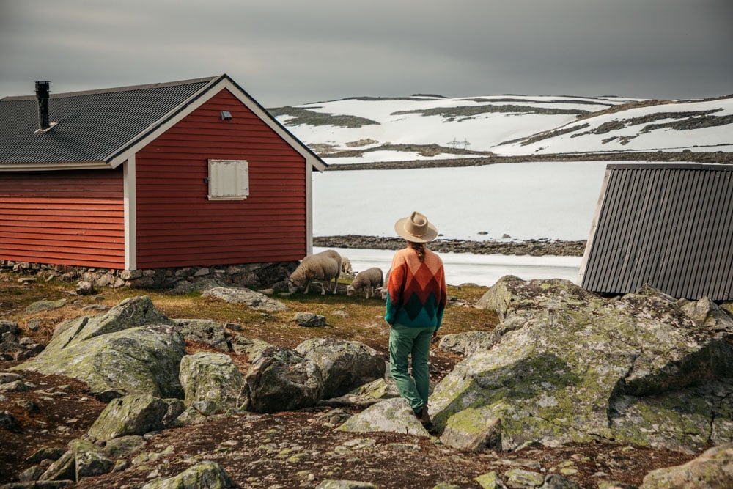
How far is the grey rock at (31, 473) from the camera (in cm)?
725.0
